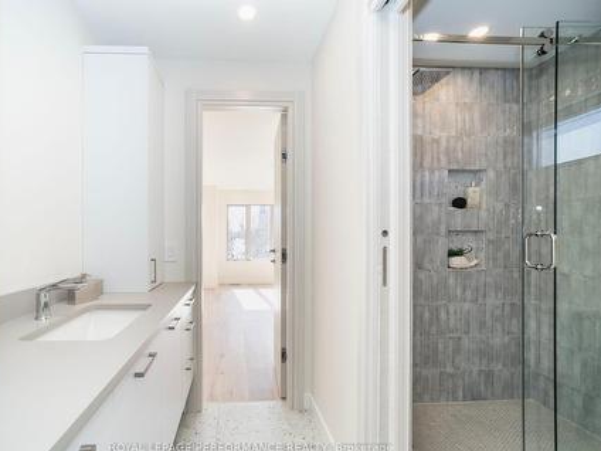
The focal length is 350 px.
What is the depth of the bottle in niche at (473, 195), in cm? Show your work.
Endpoints: (473, 181), (473, 208)
Actual size ~ 19.1 cm
Size in pixels = 208 - 181 = 27 px
Distance = focal length * actual size / size in pixels = 350 * 19.1 / 27 = 247.6 cm
